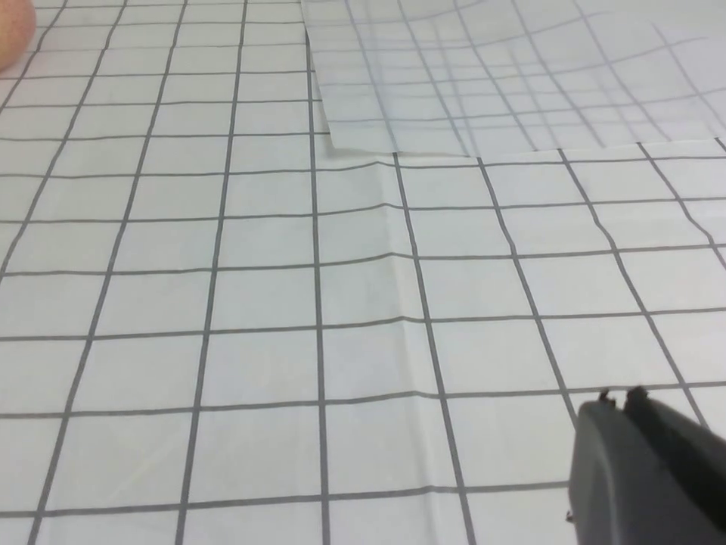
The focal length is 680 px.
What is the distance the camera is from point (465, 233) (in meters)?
0.34

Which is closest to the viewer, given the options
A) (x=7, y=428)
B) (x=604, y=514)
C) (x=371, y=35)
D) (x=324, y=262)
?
(x=604, y=514)

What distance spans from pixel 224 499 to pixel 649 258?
21.9 centimetres

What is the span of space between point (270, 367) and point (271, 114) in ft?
0.67

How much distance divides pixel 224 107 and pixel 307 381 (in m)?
0.23

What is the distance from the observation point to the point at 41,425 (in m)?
0.25

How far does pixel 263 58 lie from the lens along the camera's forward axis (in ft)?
1.59

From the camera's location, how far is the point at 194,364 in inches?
10.85

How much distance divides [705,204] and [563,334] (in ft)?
0.42

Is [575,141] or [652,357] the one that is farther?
[575,141]

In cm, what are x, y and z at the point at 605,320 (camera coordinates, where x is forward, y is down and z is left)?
(29.4, 2.0, -10.3)

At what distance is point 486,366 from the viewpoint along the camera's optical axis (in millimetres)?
274

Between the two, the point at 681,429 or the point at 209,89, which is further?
the point at 209,89

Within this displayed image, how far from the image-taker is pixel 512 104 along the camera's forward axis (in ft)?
1.42

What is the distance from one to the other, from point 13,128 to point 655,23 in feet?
1.49

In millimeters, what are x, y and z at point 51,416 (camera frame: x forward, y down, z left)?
(256, 54, 117)

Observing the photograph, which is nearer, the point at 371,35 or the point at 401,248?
the point at 401,248

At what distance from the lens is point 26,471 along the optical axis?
239 mm

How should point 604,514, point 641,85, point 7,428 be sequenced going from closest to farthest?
point 604,514
point 7,428
point 641,85

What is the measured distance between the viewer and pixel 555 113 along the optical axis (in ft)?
1.39

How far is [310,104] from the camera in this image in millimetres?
435

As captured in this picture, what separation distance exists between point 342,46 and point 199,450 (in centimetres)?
34.0

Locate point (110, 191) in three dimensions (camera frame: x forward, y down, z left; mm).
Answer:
(364, -43, 134)
